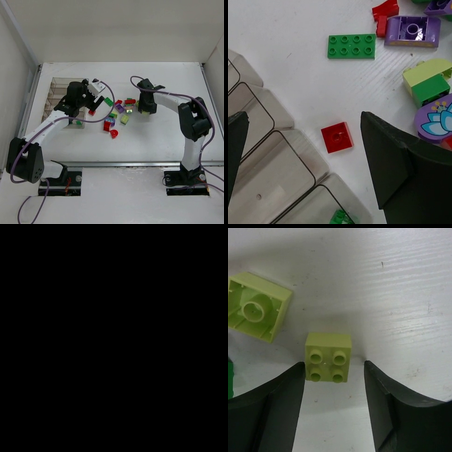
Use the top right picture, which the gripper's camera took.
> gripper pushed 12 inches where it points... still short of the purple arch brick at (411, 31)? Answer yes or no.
No
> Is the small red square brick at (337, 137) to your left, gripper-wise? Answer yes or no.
No
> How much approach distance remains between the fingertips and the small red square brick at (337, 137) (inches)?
1.8 inches more.
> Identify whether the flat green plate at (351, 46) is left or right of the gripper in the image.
That's right.
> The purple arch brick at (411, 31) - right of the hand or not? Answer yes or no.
Yes
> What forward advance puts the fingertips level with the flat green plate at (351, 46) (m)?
0.152 meters more.
